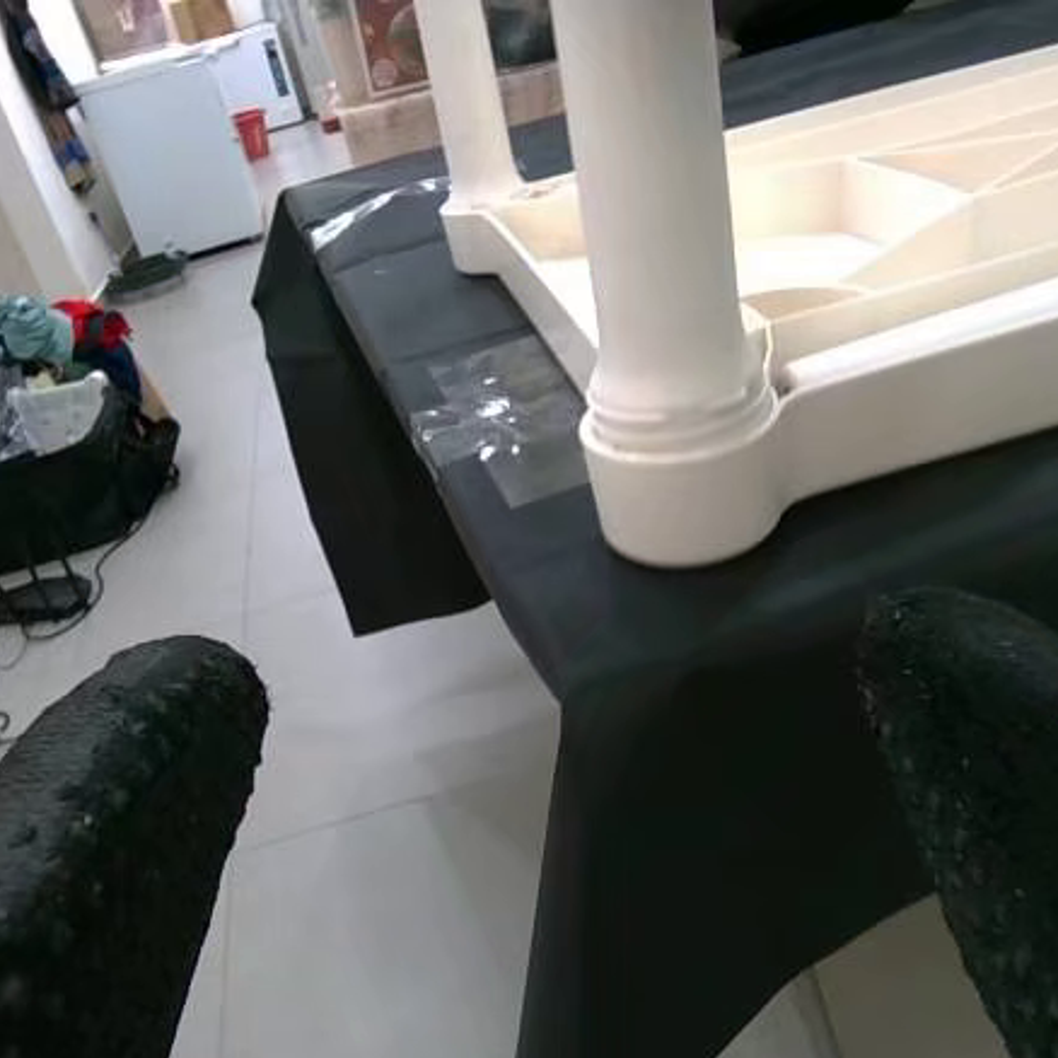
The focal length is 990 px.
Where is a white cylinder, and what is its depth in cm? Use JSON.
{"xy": [455, 37], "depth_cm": 50.5}
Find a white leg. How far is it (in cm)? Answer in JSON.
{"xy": [675, 433], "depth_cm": 26.3}
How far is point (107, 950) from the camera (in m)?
0.068
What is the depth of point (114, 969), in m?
0.069
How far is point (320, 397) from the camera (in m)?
1.025
